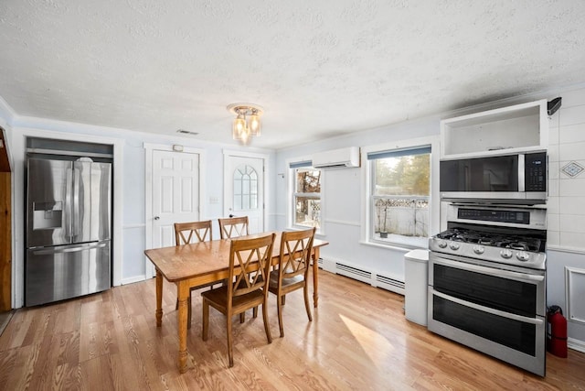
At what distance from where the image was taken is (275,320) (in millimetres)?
2666

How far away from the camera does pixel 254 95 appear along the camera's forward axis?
237cm

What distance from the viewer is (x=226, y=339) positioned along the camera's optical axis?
2346 millimetres

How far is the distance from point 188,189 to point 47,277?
78.6 inches

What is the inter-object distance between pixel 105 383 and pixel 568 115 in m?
4.22

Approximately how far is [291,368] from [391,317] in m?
1.31

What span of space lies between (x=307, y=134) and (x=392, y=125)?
1227 millimetres

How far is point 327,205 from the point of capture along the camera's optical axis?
4309 millimetres

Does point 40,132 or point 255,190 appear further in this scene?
point 255,190

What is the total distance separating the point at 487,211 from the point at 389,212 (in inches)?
48.5

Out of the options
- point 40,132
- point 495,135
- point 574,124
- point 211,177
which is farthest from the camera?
point 211,177

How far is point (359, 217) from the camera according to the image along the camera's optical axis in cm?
381

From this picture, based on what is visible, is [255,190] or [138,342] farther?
[255,190]

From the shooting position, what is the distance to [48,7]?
123 cm

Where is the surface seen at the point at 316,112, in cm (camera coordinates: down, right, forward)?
(-94, 27, 287)

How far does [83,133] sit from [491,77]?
4526 mm

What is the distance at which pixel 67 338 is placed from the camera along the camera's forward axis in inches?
91.6

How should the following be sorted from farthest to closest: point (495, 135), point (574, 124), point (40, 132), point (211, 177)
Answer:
point (211, 177) > point (40, 132) > point (495, 135) > point (574, 124)

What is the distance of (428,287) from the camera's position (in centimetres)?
244

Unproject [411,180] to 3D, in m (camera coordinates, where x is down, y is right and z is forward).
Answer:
(-0.19, 1.56, 3.32)

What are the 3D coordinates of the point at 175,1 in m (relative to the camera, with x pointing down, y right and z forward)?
(-0.91, -0.55, 1.20)

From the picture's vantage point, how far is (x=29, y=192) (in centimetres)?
285

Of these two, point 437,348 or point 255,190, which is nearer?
point 437,348
